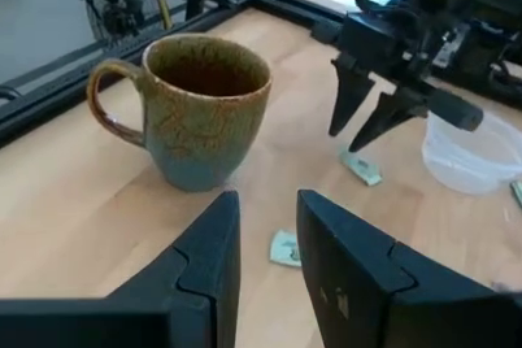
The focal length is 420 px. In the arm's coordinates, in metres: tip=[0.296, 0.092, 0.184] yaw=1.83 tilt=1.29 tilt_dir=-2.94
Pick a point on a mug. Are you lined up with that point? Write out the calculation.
Mug: at (201, 79)
Going straight down, the gripper lands: below the picture
Gap right in the picture ≈ -0.012 m
Gap up in the picture ≈ 0.261 m
Picture right, in the arm's axes = (cos(yaw), sin(yaw)) = (cos(1.83), sin(1.83)) = (-0.256, 0.967)
Picture up, in the arm's axes = (-sin(yaw), cos(yaw)) = (-0.967, -0.256)
Move = gap right × picture right + gap up × picture up = -0.012 × (-0.256, 0.967) + 0.261 × (-0.967, -0.256) = (-0.249, -0.078) m
Goal = tip + move = (0.296, 0.092) + (-0.249, -0.078) = (0.047, 0.014) m
Length of the move = √((-0.249)² + (-0.078)²) = 0.261 m
Lined up (within 0.02 m)? 0.261 ≥ 0.02, so no
